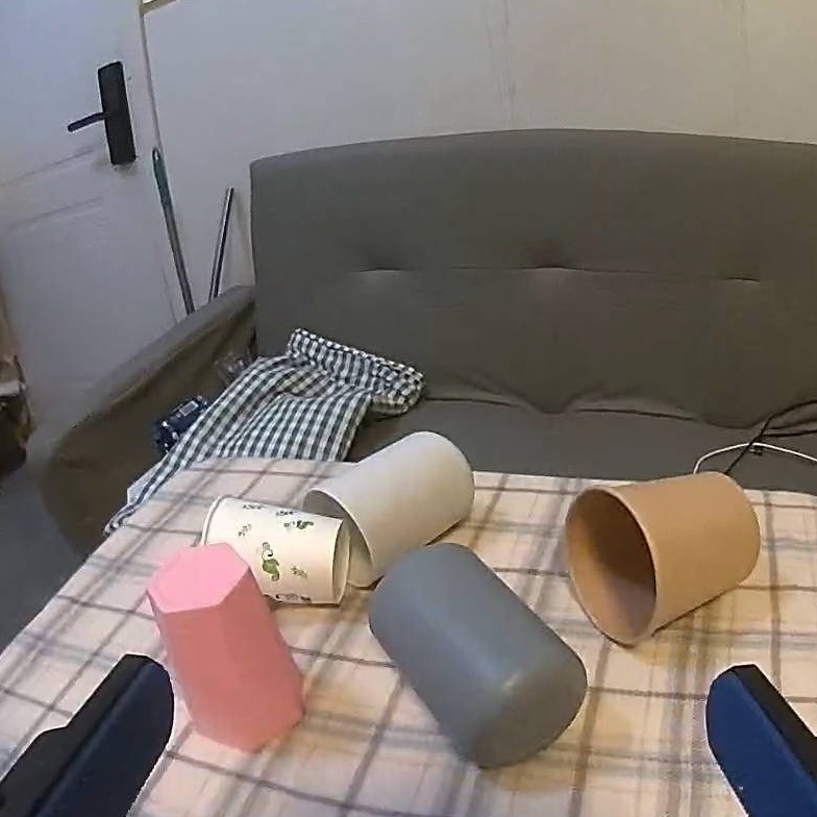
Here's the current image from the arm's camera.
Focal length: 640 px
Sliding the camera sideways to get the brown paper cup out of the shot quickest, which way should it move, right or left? left
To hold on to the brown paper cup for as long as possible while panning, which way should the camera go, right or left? right
